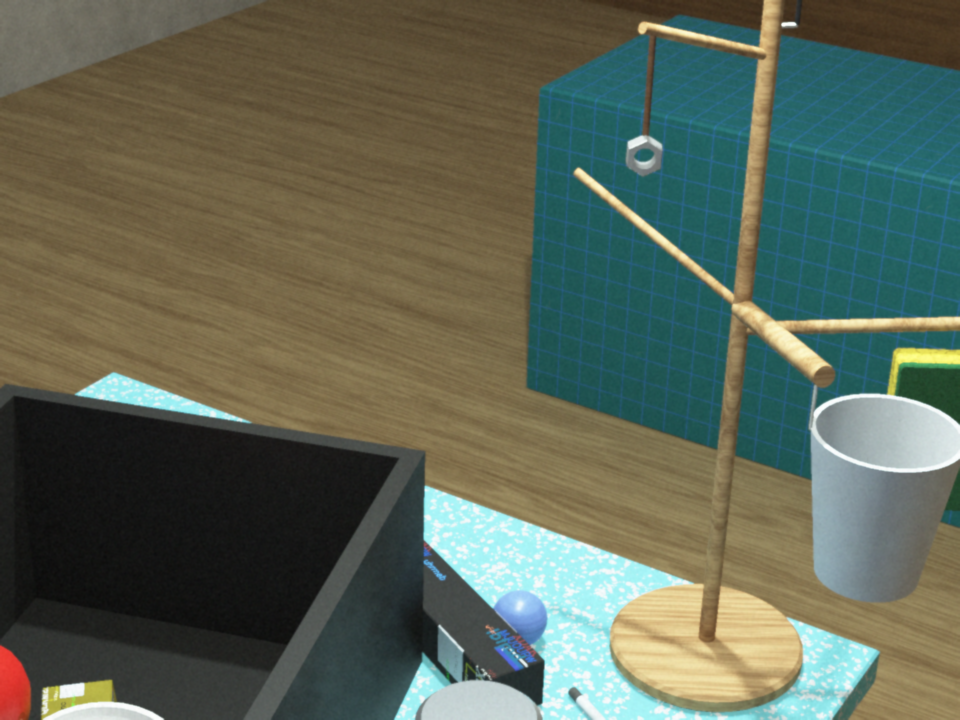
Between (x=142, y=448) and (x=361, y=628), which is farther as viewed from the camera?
(x=142, y=448)

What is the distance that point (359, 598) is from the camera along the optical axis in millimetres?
1048

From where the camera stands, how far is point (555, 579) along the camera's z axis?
1.325 meters

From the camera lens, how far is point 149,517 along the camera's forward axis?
1221 mm

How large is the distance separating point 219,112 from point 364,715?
10.123ft

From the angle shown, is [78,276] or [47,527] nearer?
[47,527]

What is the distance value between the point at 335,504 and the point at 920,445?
1.240ft

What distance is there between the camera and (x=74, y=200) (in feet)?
11.705

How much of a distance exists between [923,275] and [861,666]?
1307mm

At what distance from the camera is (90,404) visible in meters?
1.196

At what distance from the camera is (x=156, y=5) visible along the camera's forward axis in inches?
175.11

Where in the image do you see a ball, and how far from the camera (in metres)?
(523, 614), 1.228 metres

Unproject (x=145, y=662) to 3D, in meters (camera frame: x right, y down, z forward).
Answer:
(-0.229, 0.208, 1.219)

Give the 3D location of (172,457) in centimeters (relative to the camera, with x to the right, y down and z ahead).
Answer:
(-20.6, 6.5, 119.3)

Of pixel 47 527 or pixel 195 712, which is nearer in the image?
pixel 195 712

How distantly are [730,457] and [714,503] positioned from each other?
0.038m

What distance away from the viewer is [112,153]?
3798 millimetres

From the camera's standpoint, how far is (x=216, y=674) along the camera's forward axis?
1.210m

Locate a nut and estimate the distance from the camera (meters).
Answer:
(646,166), 1.017 meters
